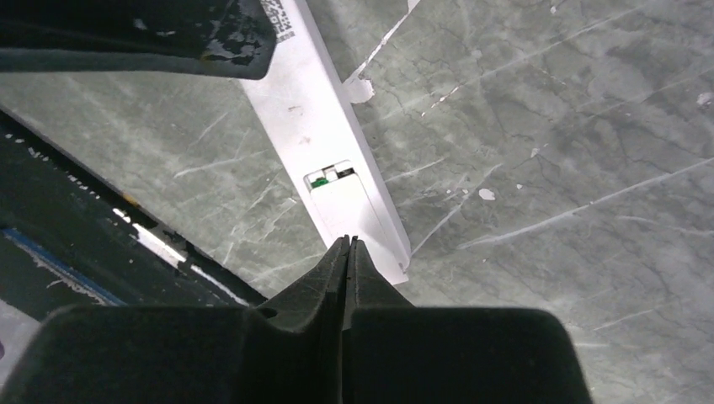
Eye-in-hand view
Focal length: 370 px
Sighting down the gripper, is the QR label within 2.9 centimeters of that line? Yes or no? no
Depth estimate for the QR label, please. 13.8 centimeters
